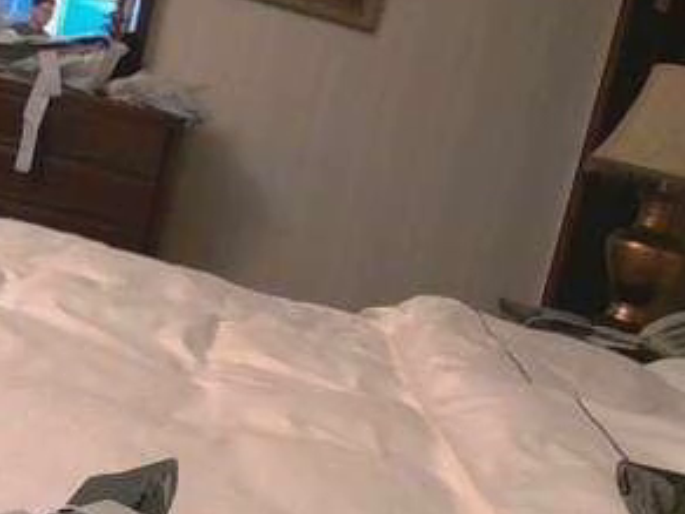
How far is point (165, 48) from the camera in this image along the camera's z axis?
3.629m

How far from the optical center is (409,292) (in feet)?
12.743

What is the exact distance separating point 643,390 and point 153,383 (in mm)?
785

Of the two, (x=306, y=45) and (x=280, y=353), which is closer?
(x=280, y=353)

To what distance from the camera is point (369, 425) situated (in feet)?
3.199

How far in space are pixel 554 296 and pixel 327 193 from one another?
1027mm

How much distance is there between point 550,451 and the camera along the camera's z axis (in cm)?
89.9

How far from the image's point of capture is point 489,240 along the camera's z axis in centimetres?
389.2

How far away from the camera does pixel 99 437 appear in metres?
0.774

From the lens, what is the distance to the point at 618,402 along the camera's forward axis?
123.9 cm

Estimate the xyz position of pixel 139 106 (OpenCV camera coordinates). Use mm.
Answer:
(-692, -512, 3147)

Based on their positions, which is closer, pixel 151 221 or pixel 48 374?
pixel 48 374

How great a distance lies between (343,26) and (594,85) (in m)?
1.085

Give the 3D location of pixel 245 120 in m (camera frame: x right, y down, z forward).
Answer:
(-0.391, -0.546, 3.707)

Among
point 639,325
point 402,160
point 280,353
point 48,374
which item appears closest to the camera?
point 48,374

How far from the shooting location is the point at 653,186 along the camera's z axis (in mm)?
2549

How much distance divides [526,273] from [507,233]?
19.4 centimetres

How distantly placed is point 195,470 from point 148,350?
1.294ft

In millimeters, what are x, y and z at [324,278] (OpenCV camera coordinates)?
(-73, 90, 3836)

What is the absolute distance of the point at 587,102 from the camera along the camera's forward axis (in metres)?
3.856

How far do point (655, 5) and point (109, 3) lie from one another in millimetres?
2162

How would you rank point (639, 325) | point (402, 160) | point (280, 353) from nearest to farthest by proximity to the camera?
point (280, 353) < point (639, 325) < point (402, 160)

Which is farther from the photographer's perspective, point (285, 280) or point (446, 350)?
point (285, 280)
